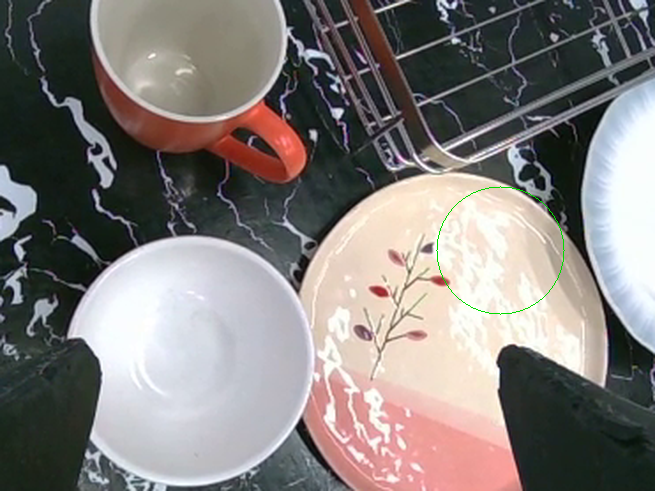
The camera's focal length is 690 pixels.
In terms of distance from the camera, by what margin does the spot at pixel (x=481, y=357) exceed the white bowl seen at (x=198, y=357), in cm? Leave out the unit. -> 6.0
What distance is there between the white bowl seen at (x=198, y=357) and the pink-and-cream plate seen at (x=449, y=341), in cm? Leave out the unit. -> 15.3
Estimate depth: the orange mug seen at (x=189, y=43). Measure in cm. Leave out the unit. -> 36.7
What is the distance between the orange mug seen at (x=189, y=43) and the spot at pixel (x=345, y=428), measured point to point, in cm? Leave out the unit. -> 22.9
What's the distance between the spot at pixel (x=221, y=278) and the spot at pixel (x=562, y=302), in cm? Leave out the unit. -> 22.7
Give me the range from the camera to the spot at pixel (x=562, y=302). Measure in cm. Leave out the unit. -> 44.4
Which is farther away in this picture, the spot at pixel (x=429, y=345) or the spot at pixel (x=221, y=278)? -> spot at pixel (x=429, y=345)
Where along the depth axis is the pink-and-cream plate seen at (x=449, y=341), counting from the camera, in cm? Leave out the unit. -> 41.8
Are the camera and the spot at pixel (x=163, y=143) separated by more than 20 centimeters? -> yep
